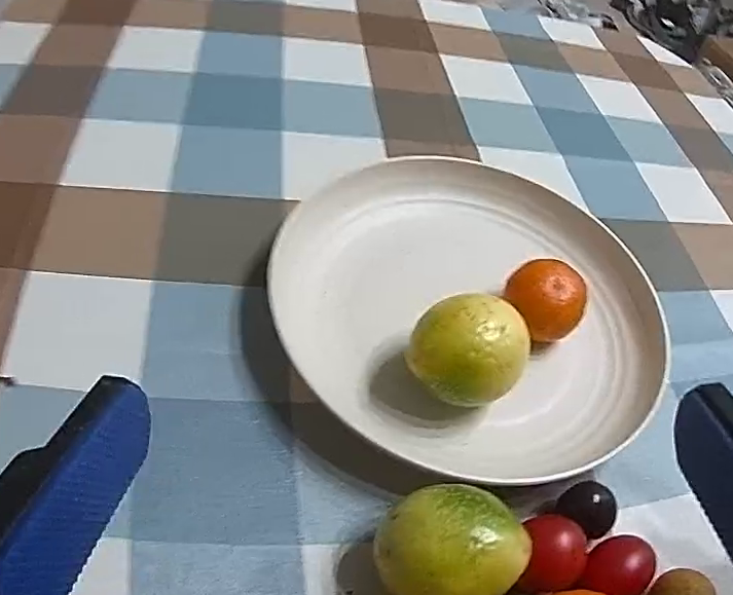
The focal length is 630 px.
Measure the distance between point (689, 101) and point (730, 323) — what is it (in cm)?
35.5

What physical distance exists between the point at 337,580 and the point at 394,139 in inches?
13.18

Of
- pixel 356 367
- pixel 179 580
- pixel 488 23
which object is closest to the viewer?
pixel 179 580

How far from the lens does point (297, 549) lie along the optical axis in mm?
272

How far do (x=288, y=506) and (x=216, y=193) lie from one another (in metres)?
0.217

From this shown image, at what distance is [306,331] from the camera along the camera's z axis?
1.125 ft

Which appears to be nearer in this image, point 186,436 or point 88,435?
point 88,435

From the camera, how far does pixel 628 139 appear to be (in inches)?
21.80

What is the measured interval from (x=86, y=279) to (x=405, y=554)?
0.770 ft

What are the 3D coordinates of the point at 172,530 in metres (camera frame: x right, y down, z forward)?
(-0.088, 0.108, 0.266)

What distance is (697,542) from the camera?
29.7cm

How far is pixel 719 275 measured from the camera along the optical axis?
17.55 inches

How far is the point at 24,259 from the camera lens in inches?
13.47

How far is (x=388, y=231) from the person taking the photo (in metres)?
0.402

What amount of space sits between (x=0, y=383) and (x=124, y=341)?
0.074 m

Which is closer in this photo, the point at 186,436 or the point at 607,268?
the point at 186,436

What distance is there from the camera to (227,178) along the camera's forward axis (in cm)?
42.1

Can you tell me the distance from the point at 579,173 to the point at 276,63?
281 millimetres

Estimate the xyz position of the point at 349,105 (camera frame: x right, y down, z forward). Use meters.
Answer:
(-0.015, -0.157, 0.504)

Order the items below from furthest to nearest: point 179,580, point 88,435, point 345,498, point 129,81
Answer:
point 129,81
point 345,498
point 179,580
point 88,435

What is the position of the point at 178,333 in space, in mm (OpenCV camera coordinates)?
(-102, 21, 335)

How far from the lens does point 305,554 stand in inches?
10.67

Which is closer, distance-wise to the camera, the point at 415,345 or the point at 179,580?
the point at 179,580
